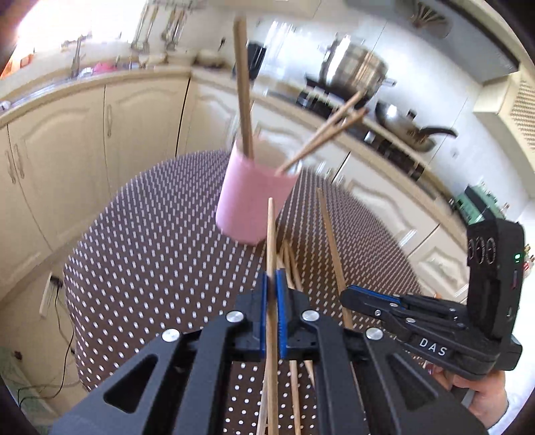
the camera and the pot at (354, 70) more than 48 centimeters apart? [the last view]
yep
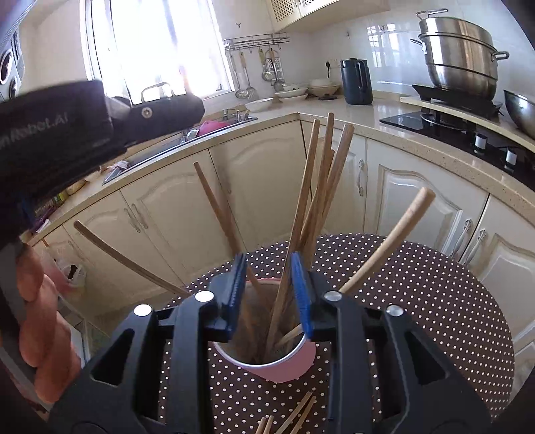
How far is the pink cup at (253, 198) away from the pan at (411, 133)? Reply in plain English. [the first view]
About 72.7 centimeters apart.
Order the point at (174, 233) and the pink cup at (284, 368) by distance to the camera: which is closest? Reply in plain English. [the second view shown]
The pink cup at (284, 368).
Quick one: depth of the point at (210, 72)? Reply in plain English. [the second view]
Close to 118.9 centimeters.
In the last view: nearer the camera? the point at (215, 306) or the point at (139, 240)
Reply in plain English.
The point at (215, 306), by the look of it.
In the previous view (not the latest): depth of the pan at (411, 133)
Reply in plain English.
It's about 58.1 centimeters away.
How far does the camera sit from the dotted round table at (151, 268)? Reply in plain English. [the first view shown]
19.2 centimeters from the camera.
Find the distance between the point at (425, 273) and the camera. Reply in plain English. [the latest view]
22.5 centimeters from the camera.
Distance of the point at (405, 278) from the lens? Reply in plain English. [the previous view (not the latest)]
34.1 centimeters or so.
